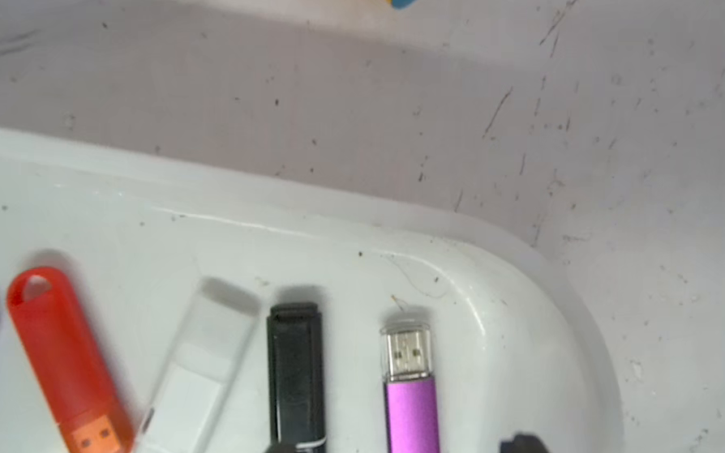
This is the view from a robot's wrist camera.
[request] Which is the more distant of the spot at pixel (x=573, y=335) and the spot at pixel (x=619, y=134)?
[reply] the spot at pixel (x=619, y=134)
[request] Depth reading at the spot at pixel (x=435, y=54)? Roughly is fine.
[reply] ~0.19 metres
[request] Can you tell how far the spot at pixel (x=413, y=373) is from the camera? Roughly is fine.
[reply] ~0.19 metres
[request] Camera distance of the spot at pixel (x=699, y=222)? Roughly is fine.
[reply] ~0.19 metres
[request] So how far is the spot at pixel (x=699, y=222) from the spot at pixel (x=650, y=94)? Roughly is fine.
[reply] ~0.05 metres
[request] Estimate the camera's range to the spot at pixel (x=650, y=94). Roughly is fine.
[reply] ~0.19 metres
[request] Where along the depth axis is the spot at pixel (x=512, y=335), counting from the camera? Roughly is fine.
[reply] ~0.18 metres
